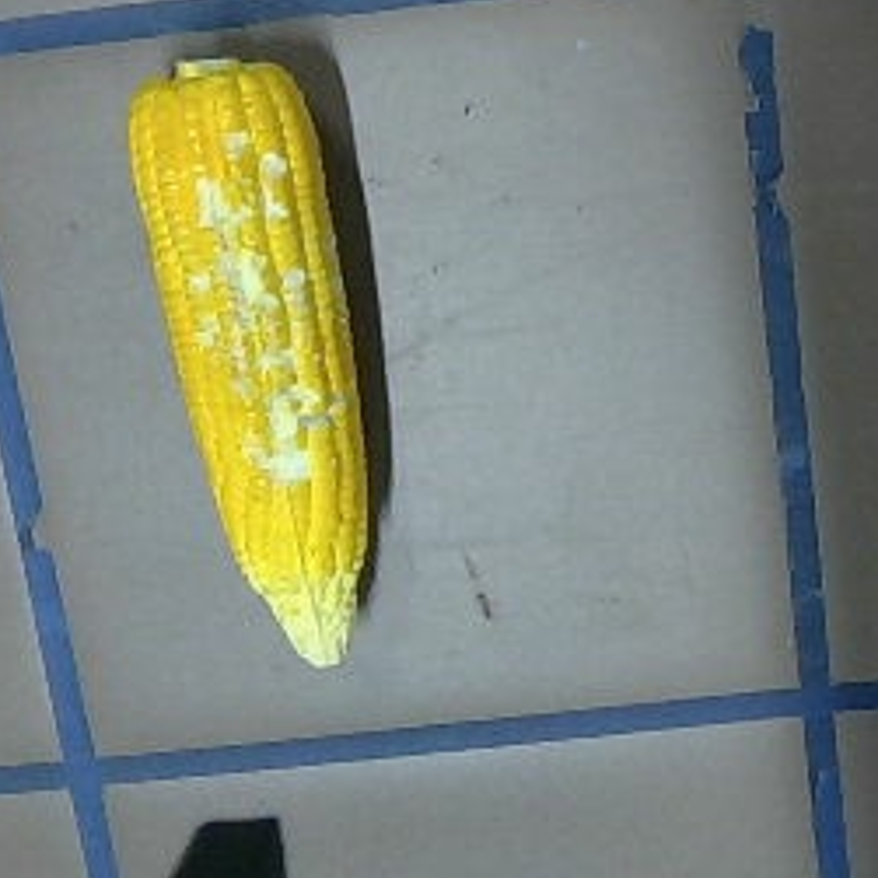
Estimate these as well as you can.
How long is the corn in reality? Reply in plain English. That's around 18.4 centimeters.
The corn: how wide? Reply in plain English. 4.8 centimeters, roughly.
